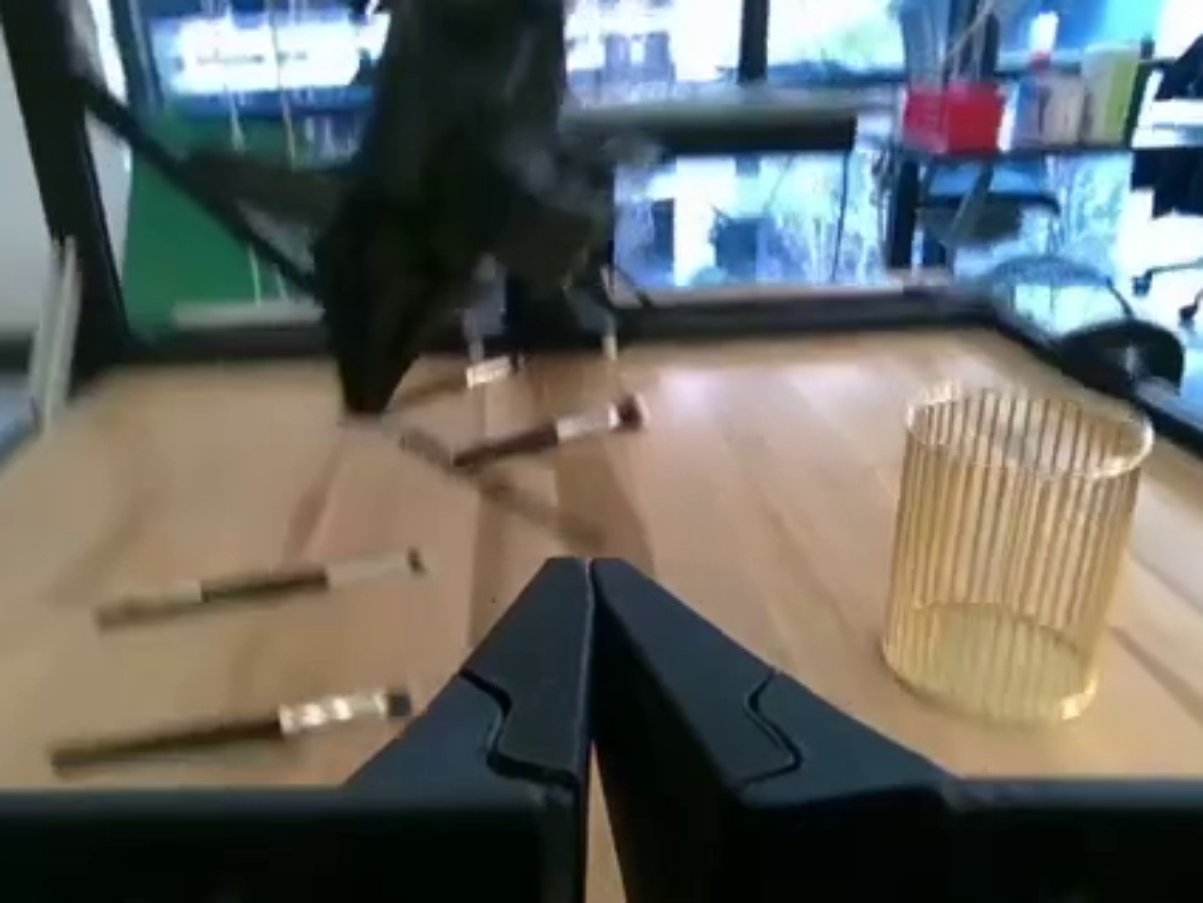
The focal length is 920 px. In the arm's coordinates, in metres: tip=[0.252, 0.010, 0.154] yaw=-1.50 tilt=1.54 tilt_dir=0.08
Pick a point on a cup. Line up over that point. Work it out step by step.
Cup: pixel (1040, 476)
Where the gripper would land: below the picture
Gap right in the picture ≈ 0.157 m
Gap up in the picture ≈ 0.179 m
Picture right, in the arm's axes = (cos(yaw), sin(yaw)) = (cos(-1.50), sin(-1.50)) = (0.071, -0.997)
Picture up, in the arm's axes = (-sin(yaw), cos(yaw)) = (0.997, 0.071)
Move = gap right * picture right + gap up * picture up = 0.157 * (0.071, -0.997) + 0.179 * (0.997, 0.071) = (0.190, -0.144) m
Goal = tip + move = (0.252, 0.010) + (0.190, -0.144) = (0.442, -0.134) m
Length of the move = sqrt(0.190^2 + (-0.144)^2) = 0.238 m
Already lined up (within 0.02 m)? 0.238 >= 0.02, so no
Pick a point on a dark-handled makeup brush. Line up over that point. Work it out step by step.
Dark-handled makeup brush: pixel (335, 711)
Where the gripper would land: below the picture
Gap right in the picture ≈ -0.092 m
Gap up in the picture ≈ 0.194 m
Picture right, in the arm's axes = (cos(yaw), sin(yaw)) = (cos(-1.50), sin(-1.50)) = (0.071, -0.997)
Picture up, in the arm's axes = (-sin(yaw), cos(yaw)) = (0.997, 0.071)
Move = gap right * picture right + gap up * picture up = -0.092 * (0.071, -0.997) + 0.194 * (0.997, 0.071) = (0.187, 0.105) m
Goal = tip + move = (0.252, 0.010) + (0.187, 0.105) = (0.439, 0.115) m
Length of the move = sqrt(0.187^2 + 0.105^2) = 0.214 m
Already lined up (within 0.02 m)? 0.214 >= 0.02, so no
